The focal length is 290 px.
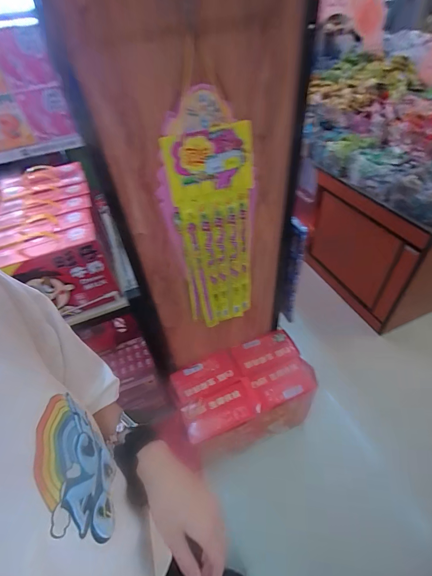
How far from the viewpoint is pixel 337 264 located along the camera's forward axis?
1.99 meters

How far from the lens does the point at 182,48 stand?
0.44 metres

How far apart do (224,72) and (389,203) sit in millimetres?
1171

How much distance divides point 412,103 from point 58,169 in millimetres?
1758

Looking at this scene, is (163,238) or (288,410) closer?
(163,238)

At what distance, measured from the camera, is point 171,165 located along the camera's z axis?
23.74 inches

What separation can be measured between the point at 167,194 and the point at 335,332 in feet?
5.93

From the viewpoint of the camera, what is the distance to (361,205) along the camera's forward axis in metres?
1.50

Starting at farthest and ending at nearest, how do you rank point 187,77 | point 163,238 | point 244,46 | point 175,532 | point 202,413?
point 202,413
point 163,238
point 244,46
point 187,77
point 175,532

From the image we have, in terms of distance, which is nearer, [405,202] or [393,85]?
[405,202]

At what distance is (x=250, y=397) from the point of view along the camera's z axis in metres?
1.13

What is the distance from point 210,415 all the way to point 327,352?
1531mm

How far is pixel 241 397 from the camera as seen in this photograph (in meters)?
1.14

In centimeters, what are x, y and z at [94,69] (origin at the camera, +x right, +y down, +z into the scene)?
(-20.5, -36.9, 49.4)

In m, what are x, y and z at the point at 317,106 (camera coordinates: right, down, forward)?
(0.708, -1.262, 2.031)

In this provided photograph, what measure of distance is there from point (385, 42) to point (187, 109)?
2.12m

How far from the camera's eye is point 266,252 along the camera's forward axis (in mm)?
1004

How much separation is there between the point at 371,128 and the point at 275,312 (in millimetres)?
1217

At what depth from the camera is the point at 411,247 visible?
1358 millimetres

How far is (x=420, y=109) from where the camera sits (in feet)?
4.84

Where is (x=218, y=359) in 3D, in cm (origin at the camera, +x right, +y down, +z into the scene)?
(0.9, 30.3, 124.1)

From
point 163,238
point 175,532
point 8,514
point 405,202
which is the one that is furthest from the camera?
point 405,202

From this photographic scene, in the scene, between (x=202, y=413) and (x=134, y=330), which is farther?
(x=134, y=330)
